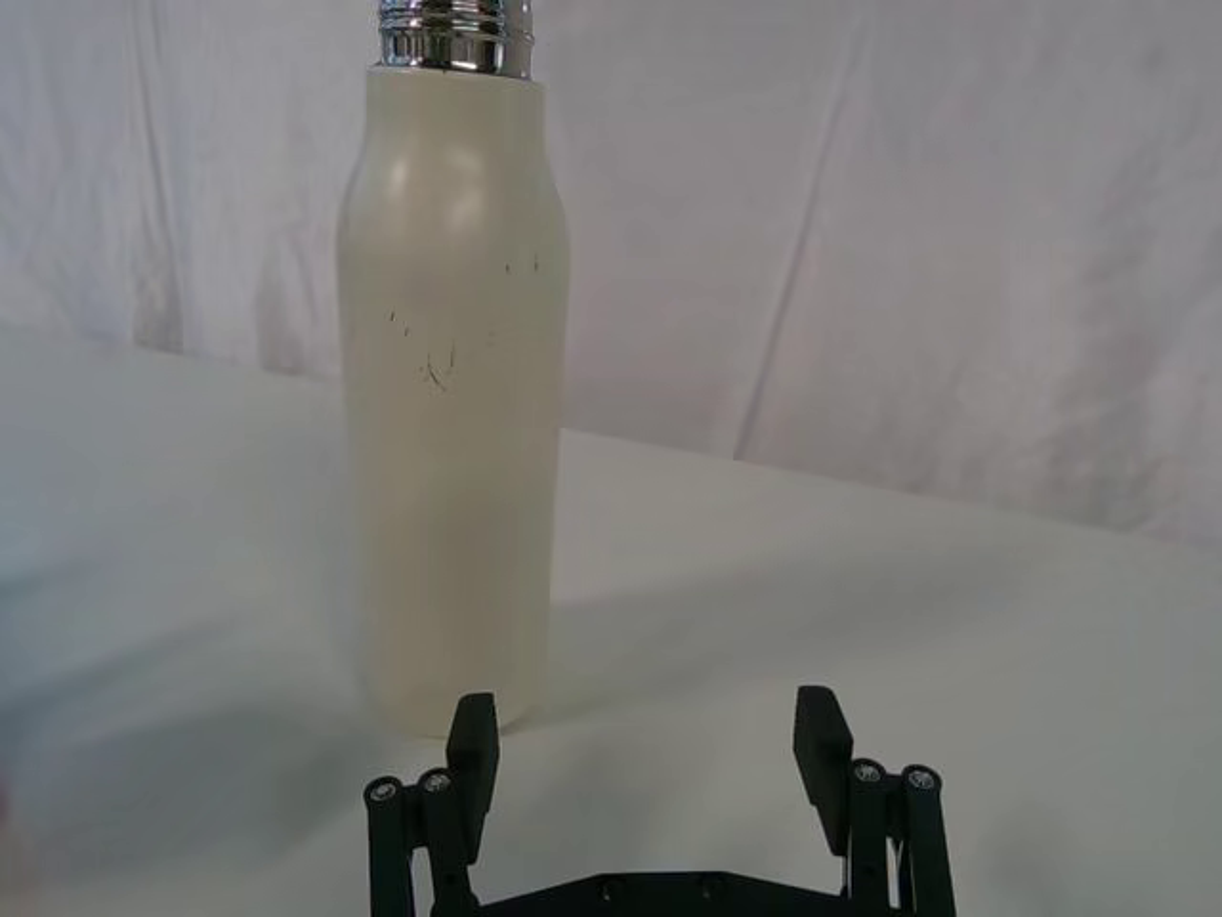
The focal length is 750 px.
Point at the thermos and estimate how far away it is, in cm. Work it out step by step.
Location: (455, 383)
Opposite edges: (342, 368), (562, 368)
Apparent size = 562 - 342 = 220 px
True size: about 6.3 cm
Depth = focal length * true size / apparent size = 750 * 6.3 / 220 = 21.5 cm
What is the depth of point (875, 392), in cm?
51.9
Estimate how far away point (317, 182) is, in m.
0.591
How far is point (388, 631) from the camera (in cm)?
24.2
